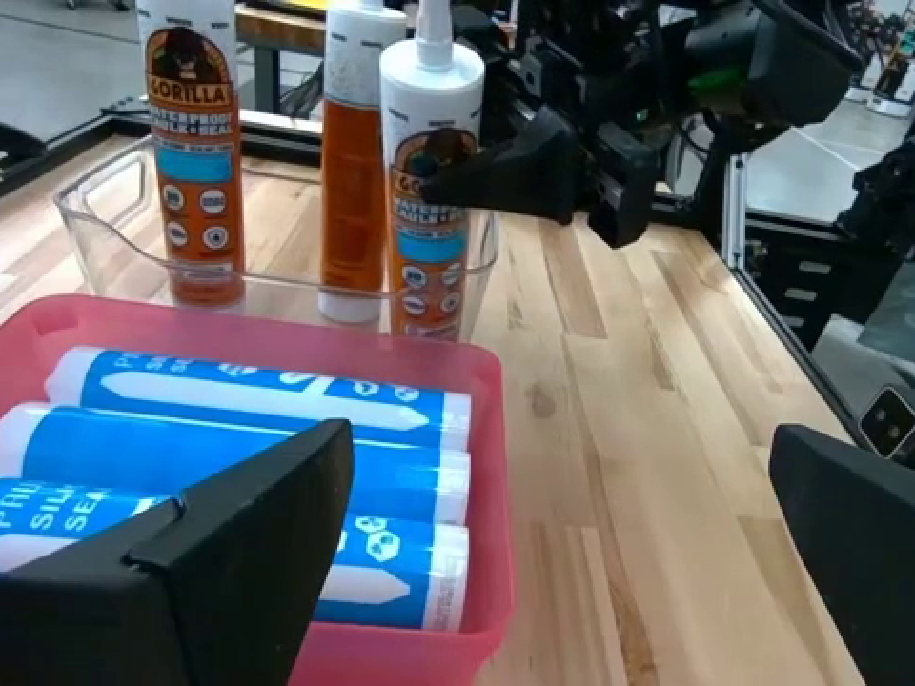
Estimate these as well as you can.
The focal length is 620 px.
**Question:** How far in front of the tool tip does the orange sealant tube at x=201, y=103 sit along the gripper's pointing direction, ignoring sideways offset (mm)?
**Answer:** The orange sealant tube at x=201, y=103 is 285 mm ahead.

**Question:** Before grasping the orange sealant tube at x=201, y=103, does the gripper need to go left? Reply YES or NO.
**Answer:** YES

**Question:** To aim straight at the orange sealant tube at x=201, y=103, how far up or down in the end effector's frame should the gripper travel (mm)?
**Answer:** Just 67 mm up.

